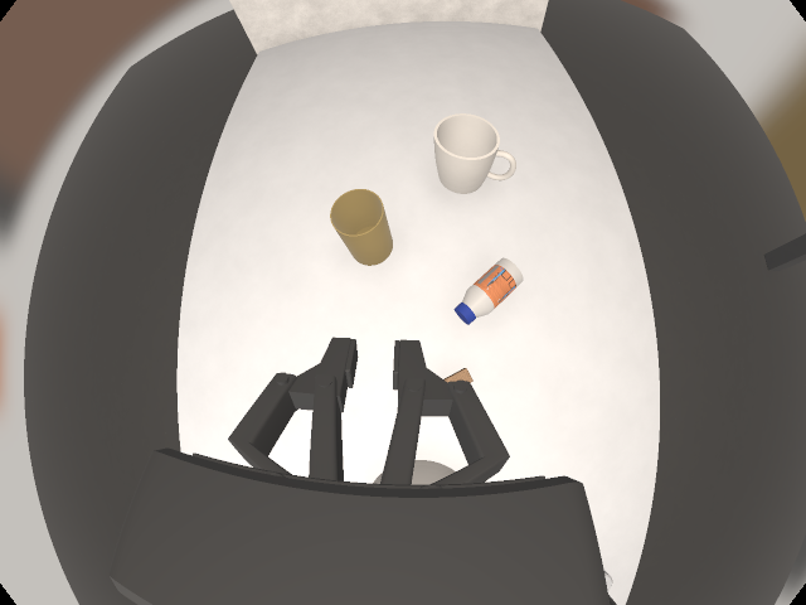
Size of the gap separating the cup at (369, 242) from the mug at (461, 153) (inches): 4.5
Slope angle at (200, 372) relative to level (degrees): 0
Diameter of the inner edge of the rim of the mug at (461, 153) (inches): 3.4
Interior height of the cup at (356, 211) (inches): 4.1
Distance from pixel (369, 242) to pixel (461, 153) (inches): 9.7
